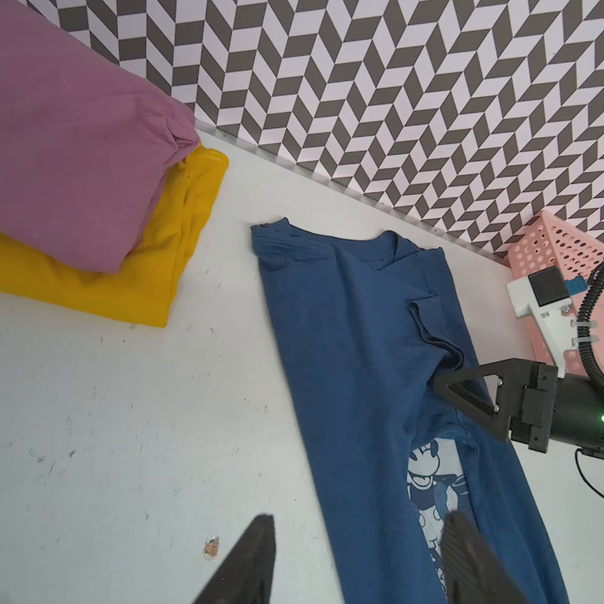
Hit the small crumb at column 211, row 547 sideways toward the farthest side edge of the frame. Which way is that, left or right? right
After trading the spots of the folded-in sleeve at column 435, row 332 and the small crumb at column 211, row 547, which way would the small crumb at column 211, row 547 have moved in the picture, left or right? right
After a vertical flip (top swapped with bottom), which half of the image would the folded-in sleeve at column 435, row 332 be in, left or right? right
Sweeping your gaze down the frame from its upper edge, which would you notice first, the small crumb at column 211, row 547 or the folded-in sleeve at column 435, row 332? the folded-in sleeve
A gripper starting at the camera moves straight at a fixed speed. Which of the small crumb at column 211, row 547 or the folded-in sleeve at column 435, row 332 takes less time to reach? the small crumb
